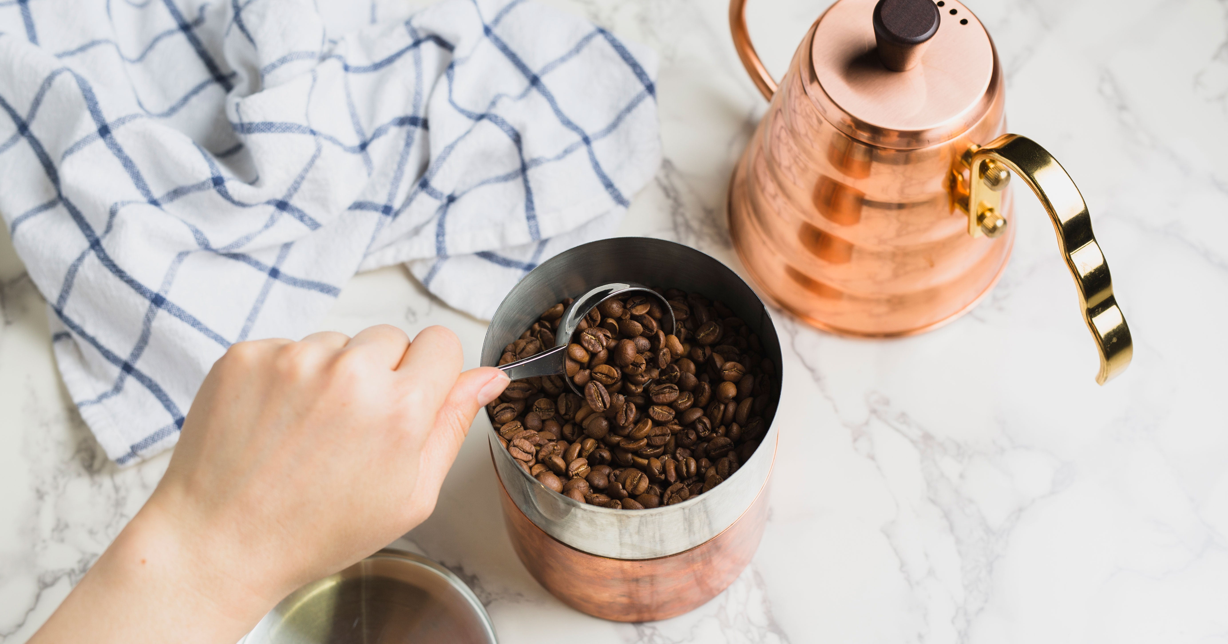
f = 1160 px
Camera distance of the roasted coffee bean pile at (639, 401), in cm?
Depth: 45.3 cm.
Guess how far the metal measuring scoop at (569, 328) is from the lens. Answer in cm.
The metal measuring scoop at (569, 328) sits about 45.6 cm away.
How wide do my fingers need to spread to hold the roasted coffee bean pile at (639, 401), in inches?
I'd say 4.3 in.
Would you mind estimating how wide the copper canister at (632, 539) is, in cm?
roughly 10.5 cm
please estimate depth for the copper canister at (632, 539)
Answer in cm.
Approximately 40.7 cm.
